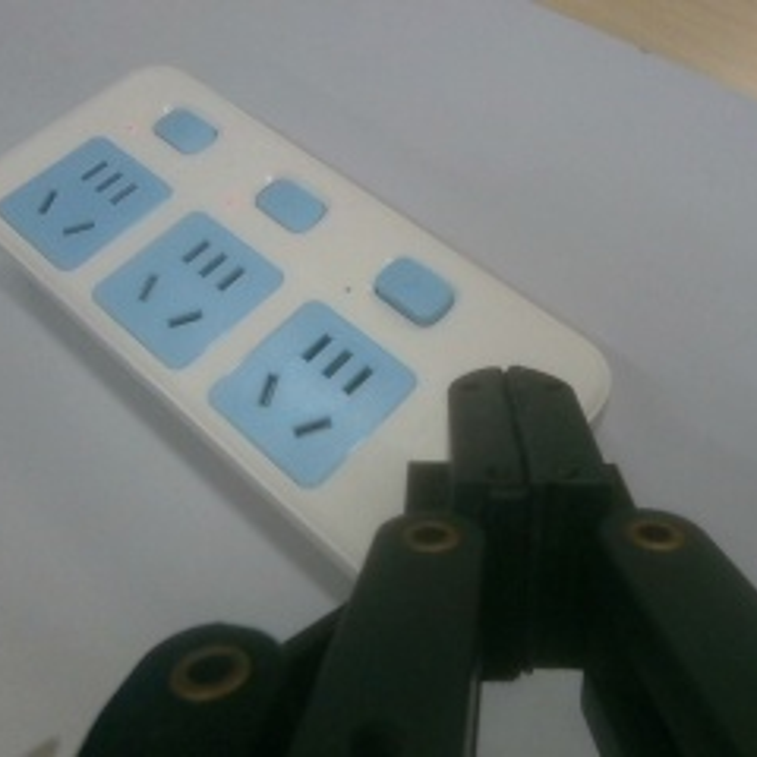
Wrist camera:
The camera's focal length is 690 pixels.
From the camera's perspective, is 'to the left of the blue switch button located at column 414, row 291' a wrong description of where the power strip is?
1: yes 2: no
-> 2: no
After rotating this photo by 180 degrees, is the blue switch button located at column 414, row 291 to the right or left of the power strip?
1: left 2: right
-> 1: left
